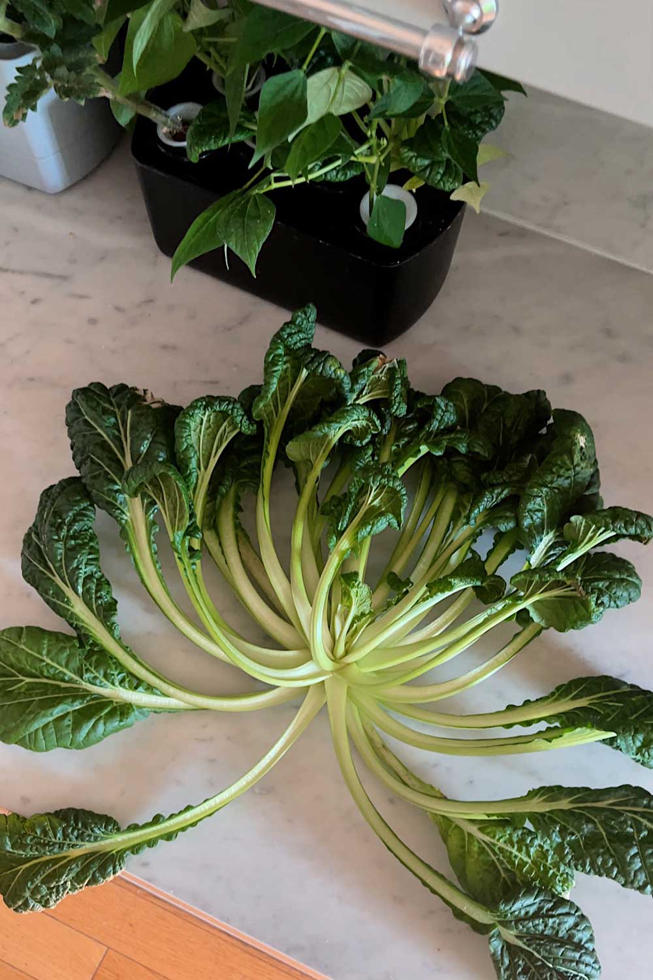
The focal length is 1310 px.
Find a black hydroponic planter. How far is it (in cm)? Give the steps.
Position in the image: (303, 234)
Edge pixels: (132, 152), (435, 296)
Apparent size = √((435 − 132)² + (296 − 152)²) = 335 px
Physical size ≈ 23.1 cm
Distance = focal length × physical size / apparent size = 1310 × 23.1 / 335 = 90.3 cm
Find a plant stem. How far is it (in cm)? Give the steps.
Position in the image: (378, 819)
Edge pixels: (325, 684), (486, 923)
Apparent size = √((486 − 325)² + (923 − 684)²) = 288 px
Physical size ≈ 18.0 cm
Distance = focal length × physical size / apparent size = 1310 × 18.0 / 288 = 81.9 cm
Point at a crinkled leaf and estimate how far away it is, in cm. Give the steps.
Position in the image: (68, 556)
Edge pixels: (51, 486), (94, 637)
Apparent size = √((94 − 51)² + (637 − 486)²) = 157 px
Physical size ≈ 10.2 cm
Distance = focal length × physical size / apparent size = 1310 × 10.2 / 157 = 85.1 cm
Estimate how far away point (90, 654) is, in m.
0.840
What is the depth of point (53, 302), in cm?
100.3
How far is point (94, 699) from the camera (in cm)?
83.8
